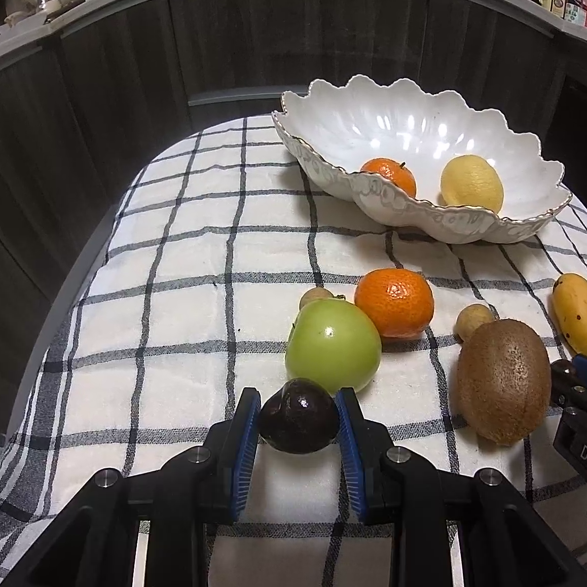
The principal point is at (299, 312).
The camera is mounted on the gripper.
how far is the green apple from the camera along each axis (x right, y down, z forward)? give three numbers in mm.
15, 14, 133
